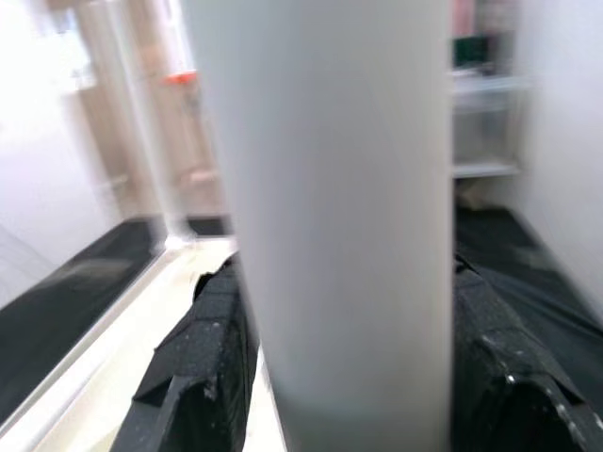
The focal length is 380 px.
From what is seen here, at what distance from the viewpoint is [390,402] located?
0.060 meters

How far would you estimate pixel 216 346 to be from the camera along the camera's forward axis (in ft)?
0.206

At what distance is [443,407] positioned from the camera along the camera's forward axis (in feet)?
0.212

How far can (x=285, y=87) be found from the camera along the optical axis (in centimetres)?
5.2

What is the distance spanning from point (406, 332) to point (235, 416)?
0.104ft

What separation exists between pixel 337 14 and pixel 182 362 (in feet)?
0.180

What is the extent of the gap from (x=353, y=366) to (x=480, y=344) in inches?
0.85

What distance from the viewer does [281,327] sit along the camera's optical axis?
0.060 m

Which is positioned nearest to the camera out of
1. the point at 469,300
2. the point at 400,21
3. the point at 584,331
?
the point at 400,21

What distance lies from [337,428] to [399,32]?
0.060 m

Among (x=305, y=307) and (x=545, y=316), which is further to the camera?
(x=545, y=316)

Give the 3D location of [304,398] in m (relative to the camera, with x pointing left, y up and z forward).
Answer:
(-0.001, -0.029, 0.063)

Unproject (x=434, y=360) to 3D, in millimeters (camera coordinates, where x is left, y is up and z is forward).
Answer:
(-22, -22, 61)

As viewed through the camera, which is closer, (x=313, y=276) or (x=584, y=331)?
(x=313, y=276)

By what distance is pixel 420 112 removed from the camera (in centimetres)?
5.5

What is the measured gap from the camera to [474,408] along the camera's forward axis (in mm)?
62

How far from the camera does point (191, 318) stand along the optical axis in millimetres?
68

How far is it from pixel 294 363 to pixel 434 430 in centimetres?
2.8

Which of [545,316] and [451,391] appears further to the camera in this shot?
[545,316]

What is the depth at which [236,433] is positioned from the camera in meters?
0.064

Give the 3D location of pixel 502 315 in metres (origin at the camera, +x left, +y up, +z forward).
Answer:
(-0.035, -0.017, 0.066)

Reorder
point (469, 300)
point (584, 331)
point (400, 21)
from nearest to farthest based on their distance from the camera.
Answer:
1. point (400, 21)
2. point (469, 300)
3. point (584, 331)

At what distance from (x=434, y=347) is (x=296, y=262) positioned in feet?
0.086
